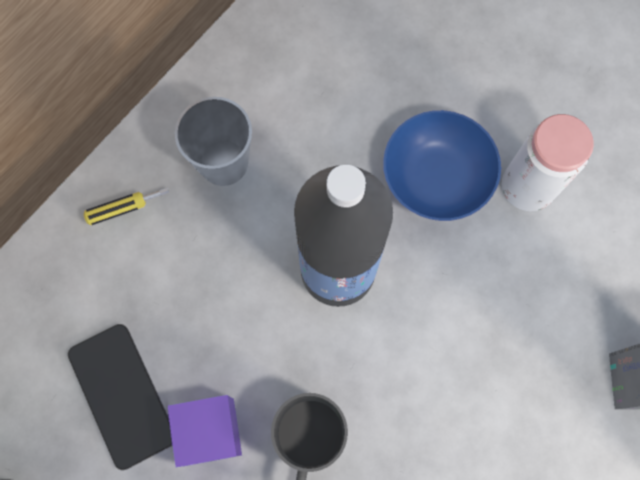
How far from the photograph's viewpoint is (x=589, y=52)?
3.229 ft

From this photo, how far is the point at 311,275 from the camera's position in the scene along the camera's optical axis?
0.79 metres

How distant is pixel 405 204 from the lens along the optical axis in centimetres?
89.0

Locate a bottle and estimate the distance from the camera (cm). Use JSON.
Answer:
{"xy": [341, 233], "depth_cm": 65.2}

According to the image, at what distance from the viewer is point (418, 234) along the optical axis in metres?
0.92

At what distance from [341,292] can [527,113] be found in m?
0.35

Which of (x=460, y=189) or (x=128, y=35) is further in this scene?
(x=128, y=35)

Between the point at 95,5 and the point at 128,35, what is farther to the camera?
the point at 128,35

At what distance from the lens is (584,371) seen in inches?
34.69

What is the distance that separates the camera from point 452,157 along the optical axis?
3.096 feet

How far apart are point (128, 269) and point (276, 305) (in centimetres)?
18.0

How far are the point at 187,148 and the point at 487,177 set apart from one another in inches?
13.86

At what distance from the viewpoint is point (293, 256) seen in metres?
0.92

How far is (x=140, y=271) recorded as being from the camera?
0.91 m

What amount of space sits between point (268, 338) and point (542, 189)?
1.144 ft

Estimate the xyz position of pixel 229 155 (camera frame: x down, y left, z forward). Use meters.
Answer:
(-0.103, 0.110, 0.945)

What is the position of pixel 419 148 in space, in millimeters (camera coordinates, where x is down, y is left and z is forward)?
(-111, -121, 944)

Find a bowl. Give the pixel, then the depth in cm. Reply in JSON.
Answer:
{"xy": [442, 165], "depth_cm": 94.1}
